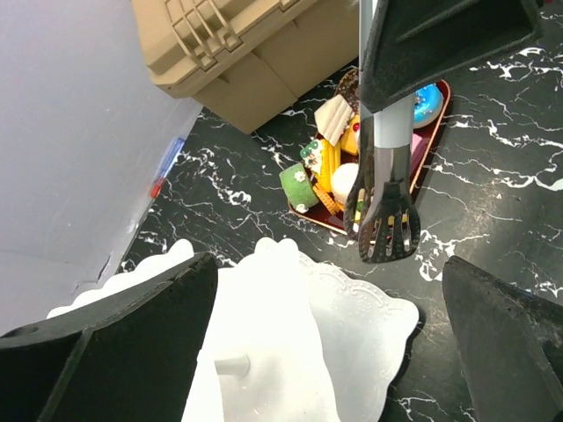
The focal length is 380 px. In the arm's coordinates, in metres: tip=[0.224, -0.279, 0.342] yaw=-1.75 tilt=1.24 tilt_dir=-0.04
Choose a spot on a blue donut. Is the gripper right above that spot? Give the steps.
Blue donut: pixel (427, 107)
Where the gripper would land: (439, 318)
Gap right in the image ≈ 0.012 m, ignoring height (the point only appears left of the landing spot because of the viewpoint)
Gap up in the image ≈ 0.258 m
Image right, in the arm's axes = (cos(yaw), sin(yaw)) = (cos(-1.75), sin(-1.75)) = (-0.178, -0.984)
Image up, in the arm's axes = (-sin(yaw), cos(yaw)) = (0.984, -0.178)
Move = gap right × image right + gap up × image up = 0.012 × (-0.178, -0.984) + 0.258 × (0.984, -0.178) = (0.252, -0.058) m
New position = tip + move = (0.224, -0.279) + (0.252, -0.058) = (0.476, -0.337) m
Distance to move = √(0.252² + (-0.058)²) = 0.259 m
Lined up (within 0.02 m)? 0.259 ≥ 0.02, so no
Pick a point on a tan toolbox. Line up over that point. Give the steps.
Tan toolbox: pixel (238, 53)
Where the gripper would land: (439, 318)
Gap right in the image ≈ -0.189 m
Gap up in the image ≈ 0.304 m
Image right, in the arm's axes = (cos(yaw), sin(yaw)) = (cos(-1.75), sin(-1.75)) = (-0.178, -0.984)
Image up, in the arm's axes = (-sin(yaw), cos(yaw)) = (0.984, -0.178)
Move = gap right × image right + gap up × image up = -0.189 × (-0.178, -0.984) + 0.304 × (0.984, -0.178) = (0.333, 0.132) m
New position = tip + move = (0.224, -0.279) + (0.333, 0.132) = (0.557, -0.147) m
Distance to move = √(0.333² + 0.132²) = 0.358 m
Lined up before the move (within 0.02 m)? 0.358 ≥ 0.02, so no
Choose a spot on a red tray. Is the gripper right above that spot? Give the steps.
Red tray: pixel (318, 215)
Where the gripper would land: (439, 318)
Gap right in the image ≈ -0.148 m
Gap up in the image ≈ 0.140 m
Image right, in the arm's axes = (cos(yaw), sin(yaw)) = (cos(-1.75), sin(-1.75)) = (-0.178, -0.984)
Image up, in the arm's axes = (-sin(yaw), cos(yaw)) = (0.984, -0.178)
Move = gap right × image right + gap up × image up = -0.148 × (-0.178, -0.984) + 0.140 × (0.984, -0.178) = (0.164, 0.121) m
New position = tip + move = (0.224, -0.279) + (0.164, 0.121) = (0.388, -0.158) m
Distance to move = √(0.164² + 0.121²) = 0.204 m
Lined up (within 0.02 m)? 0.204 ≥ 0.02, so no
